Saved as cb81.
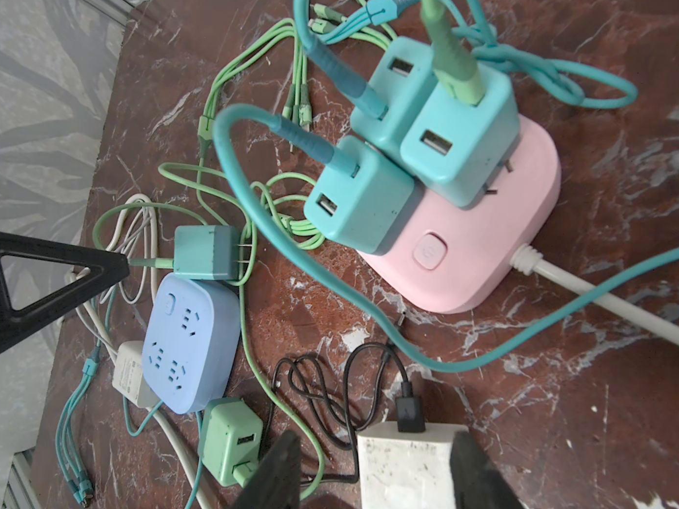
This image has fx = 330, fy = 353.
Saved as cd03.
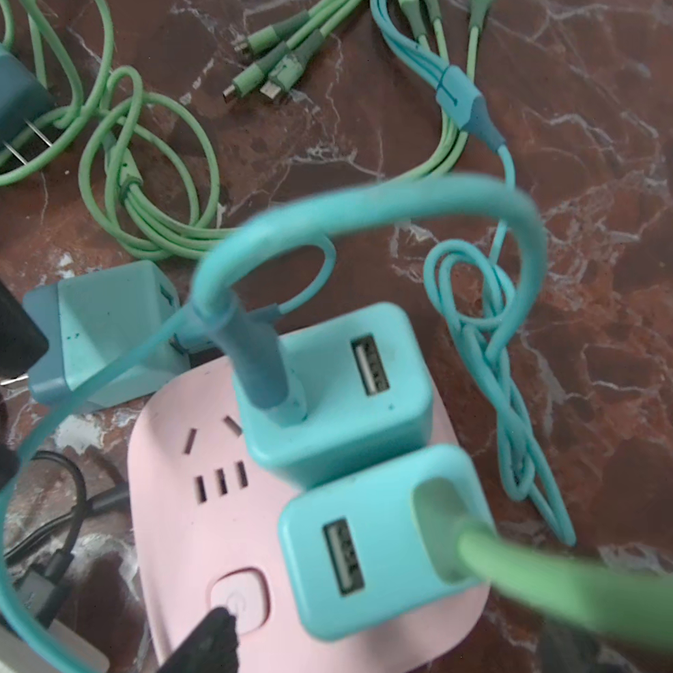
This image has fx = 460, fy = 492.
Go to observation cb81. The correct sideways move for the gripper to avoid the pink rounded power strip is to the left.
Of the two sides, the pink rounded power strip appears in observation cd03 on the left.
